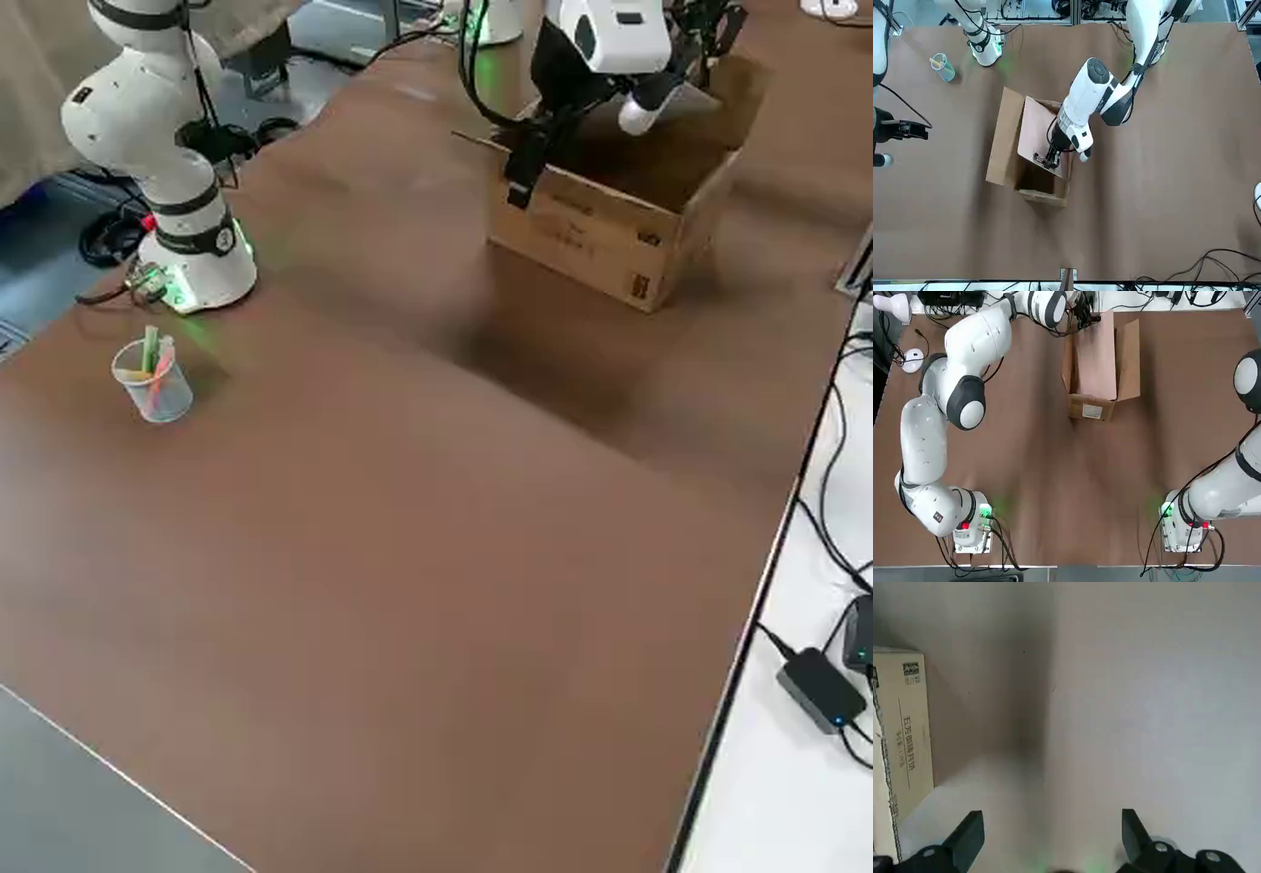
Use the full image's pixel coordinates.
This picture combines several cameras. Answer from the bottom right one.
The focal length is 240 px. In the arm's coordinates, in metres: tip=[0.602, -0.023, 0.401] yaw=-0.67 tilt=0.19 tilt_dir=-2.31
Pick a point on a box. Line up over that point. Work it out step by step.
Box: at (903, 722)
Spot straight below the gripper: (1066, 699)
Error right in the picture ≈ -0.312 m
Error up in the picture ≈ -0.023 m
Picture right, in the arm's axes = (cos(yaw), sin(yaw)) = (cos(-0.67), sin(-0.67)) = (0.784, -0.621)
Picture up, in the arm's axes = (-sin(yaw), cos(yaw)) = (0.621, 0.784)
Move = error right × picture right + error up × picture up = -0.312 × (0.784, -0.621) + (-0.023) × (0.621, 0.784) = (-0.259, 0.176) m
Target = tip + move = (0.602, -0.023) + (-0.259, 0.176) = (0.343, 0.153) m
Length of the move = √((-0.259)² + 0.176²) = 0.313 m
Already lined up (within 0.02 m)? 0.313 ≥ 0.02, so no
